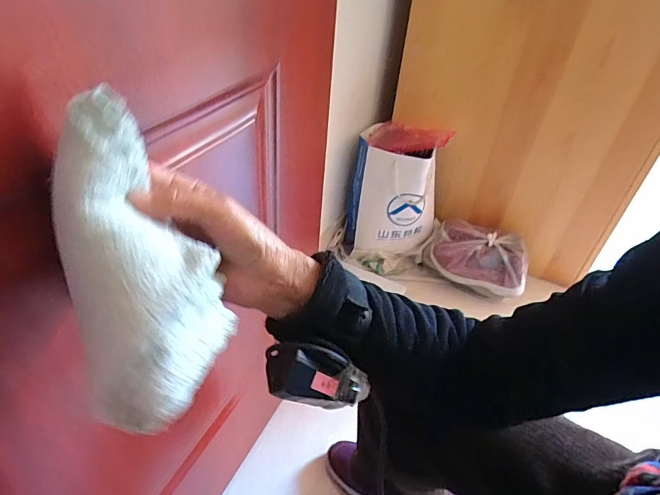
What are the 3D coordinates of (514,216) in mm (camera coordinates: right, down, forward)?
(505, -87, 1216)

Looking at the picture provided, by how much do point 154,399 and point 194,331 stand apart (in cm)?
4.2

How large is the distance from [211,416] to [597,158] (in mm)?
1069

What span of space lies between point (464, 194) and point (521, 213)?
0.161 m

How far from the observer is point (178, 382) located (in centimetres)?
23.1

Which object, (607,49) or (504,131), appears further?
(504,131)

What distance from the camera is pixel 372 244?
4.101 feet

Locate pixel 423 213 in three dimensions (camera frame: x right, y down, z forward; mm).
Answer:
(253, -92, 1190)

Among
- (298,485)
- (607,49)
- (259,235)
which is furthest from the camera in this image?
(607,49)

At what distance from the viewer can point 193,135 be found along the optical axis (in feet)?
1.230

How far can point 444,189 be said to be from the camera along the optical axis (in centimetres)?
124.3

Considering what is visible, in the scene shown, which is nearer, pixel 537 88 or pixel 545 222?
pixel 537 88

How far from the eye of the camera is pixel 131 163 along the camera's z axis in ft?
0.780

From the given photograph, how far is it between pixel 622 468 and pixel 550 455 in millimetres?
75

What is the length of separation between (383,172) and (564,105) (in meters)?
0.431

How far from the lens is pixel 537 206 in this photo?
119.7 centimetres

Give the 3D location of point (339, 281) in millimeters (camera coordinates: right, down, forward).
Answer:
(6, 24, 304)

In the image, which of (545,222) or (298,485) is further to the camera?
(545,222)

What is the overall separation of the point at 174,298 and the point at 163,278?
1.3 cm

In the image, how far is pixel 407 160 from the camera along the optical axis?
108.1 centimetres

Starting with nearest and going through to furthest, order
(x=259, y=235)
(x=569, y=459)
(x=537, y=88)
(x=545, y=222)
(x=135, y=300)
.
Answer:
(x=135, y=300) → (x=259, y=235) → (x=569, y=459) → (x=537, y=88) → (x=545, y=222)

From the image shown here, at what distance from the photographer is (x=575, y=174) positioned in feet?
3.732

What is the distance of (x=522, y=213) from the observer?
1.212m
